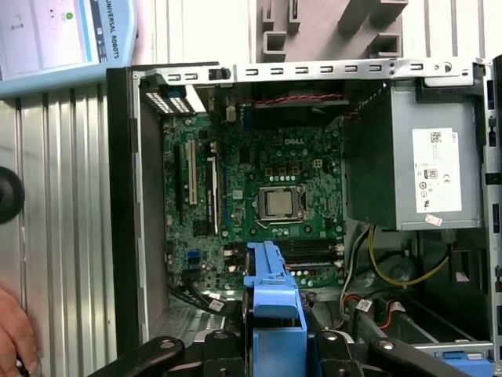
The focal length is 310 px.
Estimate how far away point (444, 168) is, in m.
0.287
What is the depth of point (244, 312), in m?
0.129
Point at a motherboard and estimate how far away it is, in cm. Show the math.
Location: (245, 182)
Edge pixels: (165, 203), (342, 199)
Size in pixels = √((342 − 165)² + (203 − 199)²) = 177 px
Physical size ≈ 24.3 cm
Distance = focal length × physical size / size in pixels = 310 × 24.3 / 177 = 42.6 cm
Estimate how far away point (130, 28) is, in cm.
40.6
